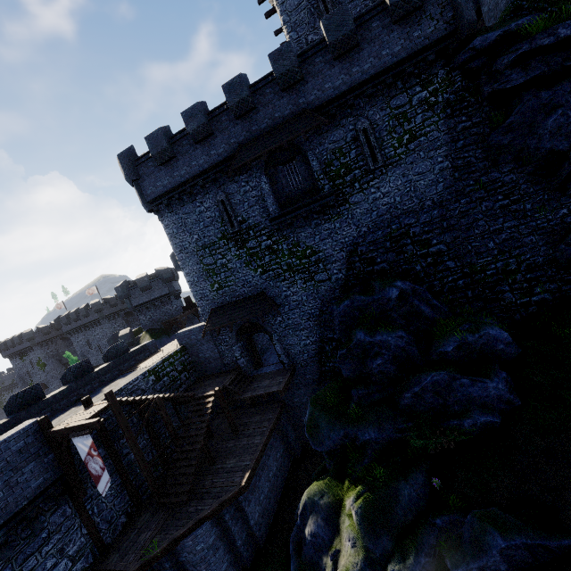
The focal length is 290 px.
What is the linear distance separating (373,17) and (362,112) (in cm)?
403

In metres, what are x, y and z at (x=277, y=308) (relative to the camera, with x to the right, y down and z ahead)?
(-0.49, 1.46, 18.38)

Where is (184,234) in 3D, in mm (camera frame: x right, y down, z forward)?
(-7033, -3563, 19828)

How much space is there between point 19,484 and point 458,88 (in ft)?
83.6

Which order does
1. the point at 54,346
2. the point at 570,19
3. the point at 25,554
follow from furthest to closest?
the point at 54,346 > the point at 570,19 > the point at 25,554

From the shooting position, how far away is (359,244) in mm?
16578

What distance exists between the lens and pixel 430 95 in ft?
46.6

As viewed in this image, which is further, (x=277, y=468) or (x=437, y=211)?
(x=277, y=468)

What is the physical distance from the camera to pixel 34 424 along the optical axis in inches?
470

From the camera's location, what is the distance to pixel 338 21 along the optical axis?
13.8m

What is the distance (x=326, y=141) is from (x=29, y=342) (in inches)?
2689

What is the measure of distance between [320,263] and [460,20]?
510 inches

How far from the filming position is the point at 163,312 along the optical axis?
124 ft

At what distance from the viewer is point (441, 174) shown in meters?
14.8

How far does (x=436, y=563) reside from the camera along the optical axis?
10.2 m

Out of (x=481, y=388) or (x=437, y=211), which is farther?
(x=437, y=211)

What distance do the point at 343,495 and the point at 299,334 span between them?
29.6 ft

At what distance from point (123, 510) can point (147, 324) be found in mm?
25873

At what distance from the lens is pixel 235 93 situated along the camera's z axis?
52.2 ft

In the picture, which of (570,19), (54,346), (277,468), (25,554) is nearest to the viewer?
(25,554)

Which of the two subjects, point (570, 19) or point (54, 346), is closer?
point (570, 19)

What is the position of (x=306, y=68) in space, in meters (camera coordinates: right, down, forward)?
(1.11, -11.50, 15.12)

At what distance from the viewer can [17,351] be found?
5781 cm
